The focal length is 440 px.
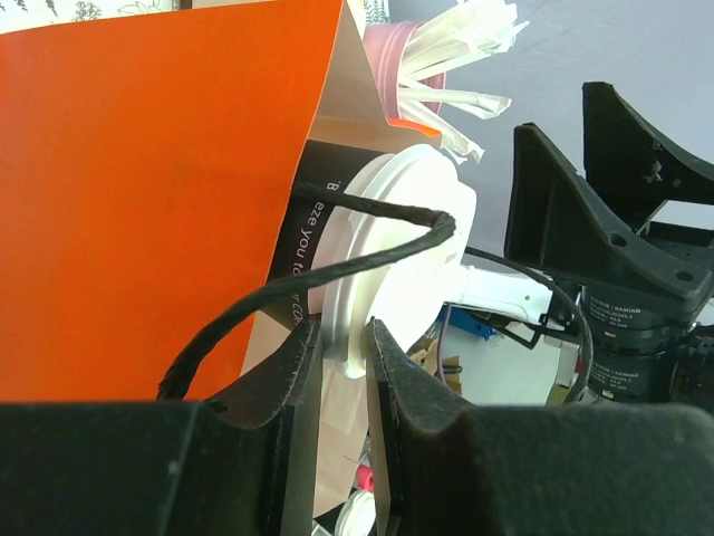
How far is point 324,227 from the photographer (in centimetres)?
13.8

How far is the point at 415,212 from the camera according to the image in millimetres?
133

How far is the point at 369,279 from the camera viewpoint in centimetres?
13.5

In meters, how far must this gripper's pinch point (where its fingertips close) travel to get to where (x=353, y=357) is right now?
0.01

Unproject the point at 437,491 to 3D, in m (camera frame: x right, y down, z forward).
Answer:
(0.009, 0.021, 0.041)

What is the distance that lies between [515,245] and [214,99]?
0.19 metres

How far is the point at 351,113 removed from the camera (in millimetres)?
182

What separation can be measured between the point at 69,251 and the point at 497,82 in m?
0.62

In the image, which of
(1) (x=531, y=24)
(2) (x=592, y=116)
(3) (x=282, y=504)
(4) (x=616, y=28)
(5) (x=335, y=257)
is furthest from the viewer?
(1) (x=531, y=24)

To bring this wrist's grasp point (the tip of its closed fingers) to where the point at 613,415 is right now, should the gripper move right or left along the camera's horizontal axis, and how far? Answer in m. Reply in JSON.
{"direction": "right", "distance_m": 0.021}

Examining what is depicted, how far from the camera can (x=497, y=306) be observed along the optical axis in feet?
1.86

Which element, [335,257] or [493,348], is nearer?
[335,257]

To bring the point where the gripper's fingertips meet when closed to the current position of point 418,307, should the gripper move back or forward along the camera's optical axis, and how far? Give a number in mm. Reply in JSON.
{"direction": "forward", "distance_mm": 25}

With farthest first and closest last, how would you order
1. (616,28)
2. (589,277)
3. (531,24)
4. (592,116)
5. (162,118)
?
(531,24), (616,28), (592,116), (589,277), (162,118)

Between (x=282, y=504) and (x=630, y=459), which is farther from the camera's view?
(x=282, y=504)

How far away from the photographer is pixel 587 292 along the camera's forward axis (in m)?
0.29

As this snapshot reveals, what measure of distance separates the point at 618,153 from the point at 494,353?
8.786ft

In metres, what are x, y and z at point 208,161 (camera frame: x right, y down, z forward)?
(-0.047, -0.037, 0.147)

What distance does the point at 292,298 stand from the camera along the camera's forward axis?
5.86 inches

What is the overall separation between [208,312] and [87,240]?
0.227ft

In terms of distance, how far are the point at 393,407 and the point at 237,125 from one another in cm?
10.9

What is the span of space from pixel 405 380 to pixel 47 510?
68 mm

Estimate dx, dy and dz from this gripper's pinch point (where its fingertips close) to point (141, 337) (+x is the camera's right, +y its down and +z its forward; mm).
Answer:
(-70, 5, 0)

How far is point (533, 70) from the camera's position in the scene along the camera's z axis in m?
0.60

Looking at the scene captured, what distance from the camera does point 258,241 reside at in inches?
5.27

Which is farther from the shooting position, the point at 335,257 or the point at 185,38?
the point at 185,38

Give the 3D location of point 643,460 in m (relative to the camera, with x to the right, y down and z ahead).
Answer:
(0.020, 0.013, 0.030)
